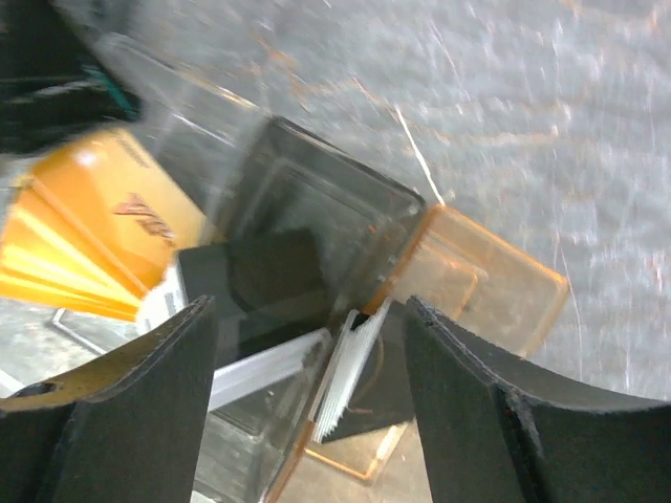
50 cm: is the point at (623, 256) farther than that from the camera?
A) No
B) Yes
A) No
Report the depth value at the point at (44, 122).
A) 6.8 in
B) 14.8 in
A) 6.8 in
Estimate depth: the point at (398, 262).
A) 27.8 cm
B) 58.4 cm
A) 27.8 cm
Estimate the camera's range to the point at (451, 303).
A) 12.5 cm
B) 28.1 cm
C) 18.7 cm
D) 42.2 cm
B) 28.1 cm
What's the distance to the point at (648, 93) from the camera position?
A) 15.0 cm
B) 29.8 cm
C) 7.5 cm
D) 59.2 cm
B) 29.8 cm
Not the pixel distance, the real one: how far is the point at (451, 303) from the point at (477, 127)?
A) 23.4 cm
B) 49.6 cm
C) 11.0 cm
C) 11.0 cm
